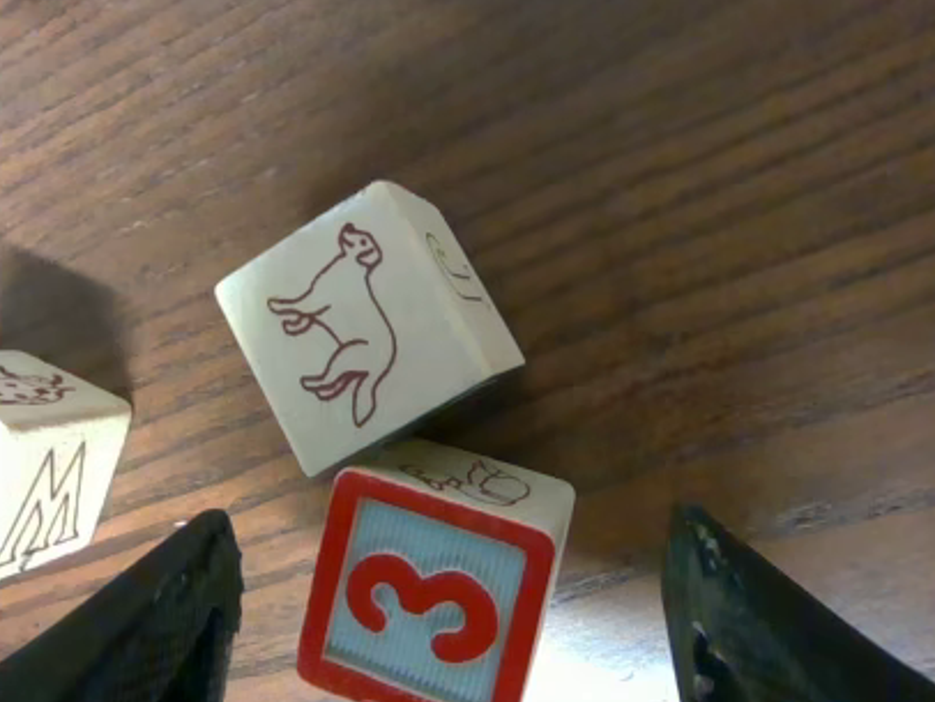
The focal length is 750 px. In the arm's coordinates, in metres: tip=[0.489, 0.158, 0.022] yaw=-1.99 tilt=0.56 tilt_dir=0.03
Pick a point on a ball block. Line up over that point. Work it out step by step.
Ball block: pixel (447, 521)
Where the gripper would land: (436, 574)
Offset right in the image ~ 0.002 m
Offset up in the image ~ 0.008 m
Image right, in the arm's axes = (cos(yaw), sin(yaw)) = (cos(-1.99), sin(-1.99)) = (-0.407, -0.913)
Image up, in the arm's axes = (-sin(yaw), cos(yaw)) = (0.913, -0.407)
Move = offset right * image right + offset up * image up = 0.002 * (-0.407, -0.913) + 0.008 * (0.913, -0.407) = (0.006, -0.005) m
New position = tip + move = (0.489, 0.158) + (0.006, -0.005) = (0.495, 0.153) m
Length of the move = sqrt(0.006**2 + (-0.005)**2) = 0.008 m
Lined up before the move (within 0.02 m)? 0.008 < 0.02, so yes
